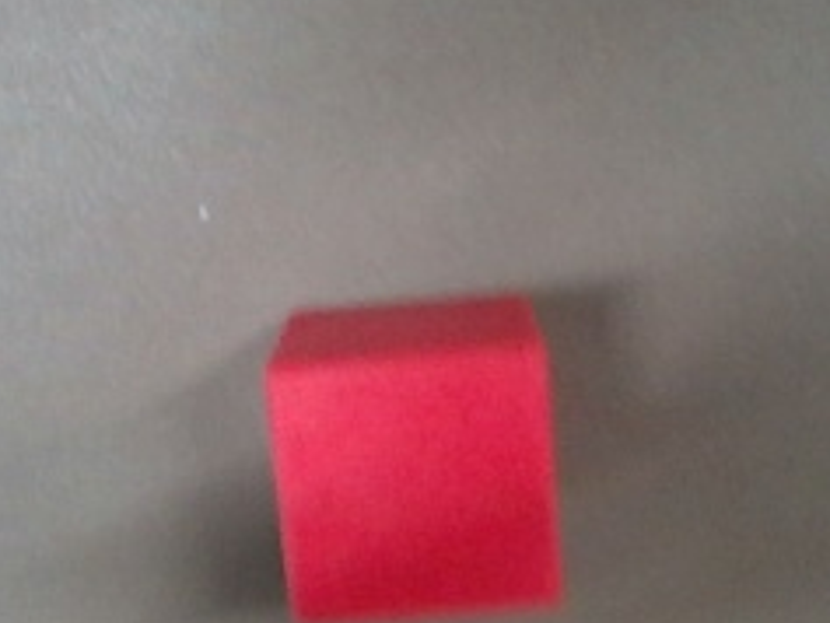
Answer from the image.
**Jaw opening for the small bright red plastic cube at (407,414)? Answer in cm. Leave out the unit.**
3.4

